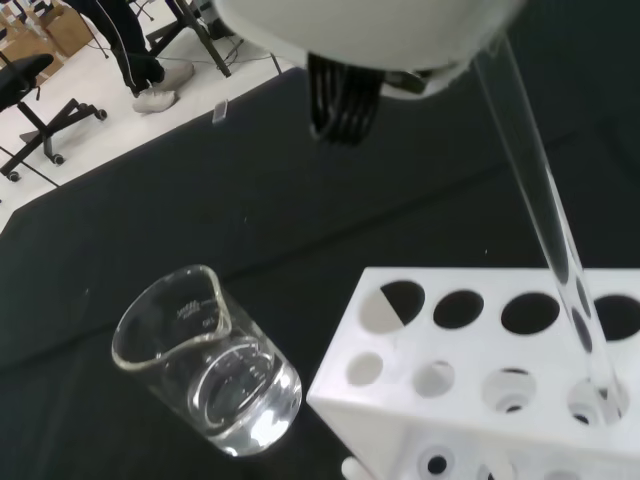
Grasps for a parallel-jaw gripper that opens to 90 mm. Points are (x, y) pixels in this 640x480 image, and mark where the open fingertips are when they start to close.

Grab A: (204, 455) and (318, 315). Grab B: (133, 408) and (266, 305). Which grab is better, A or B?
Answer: B

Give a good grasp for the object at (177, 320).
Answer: [[133, 406], [252, 288]]

